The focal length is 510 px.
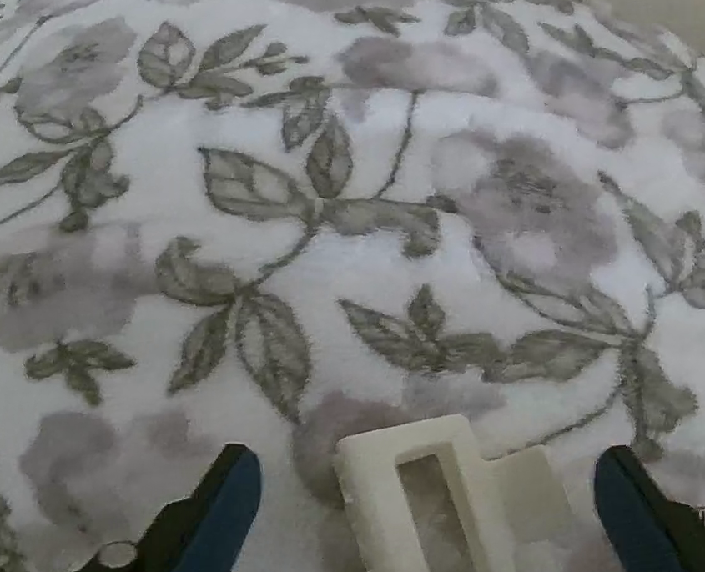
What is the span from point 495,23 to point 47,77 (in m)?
0.218

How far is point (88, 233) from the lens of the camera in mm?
159

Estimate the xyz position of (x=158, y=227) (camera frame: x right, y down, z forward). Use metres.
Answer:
(-0.064, -0.020, 0.161)

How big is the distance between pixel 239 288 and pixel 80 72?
0.141m

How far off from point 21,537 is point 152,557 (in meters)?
0.081

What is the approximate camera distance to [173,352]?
0.470 ft

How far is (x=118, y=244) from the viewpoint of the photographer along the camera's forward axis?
15.7cm

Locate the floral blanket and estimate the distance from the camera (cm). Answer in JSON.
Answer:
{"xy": [259, 212], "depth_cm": 16.6}

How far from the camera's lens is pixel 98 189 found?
16.8cm

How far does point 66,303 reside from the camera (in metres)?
0.147

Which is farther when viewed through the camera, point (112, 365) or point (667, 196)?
point (667, 196)

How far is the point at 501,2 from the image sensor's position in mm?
238

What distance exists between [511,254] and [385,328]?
5.1 cm

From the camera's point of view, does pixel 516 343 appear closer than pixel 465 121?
Yes

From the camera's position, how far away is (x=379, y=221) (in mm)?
167

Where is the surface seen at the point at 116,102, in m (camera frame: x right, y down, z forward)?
(-0.099, -0.076, 0.187)

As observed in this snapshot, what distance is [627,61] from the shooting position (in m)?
0.228

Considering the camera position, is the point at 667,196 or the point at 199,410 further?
the point at 667,196
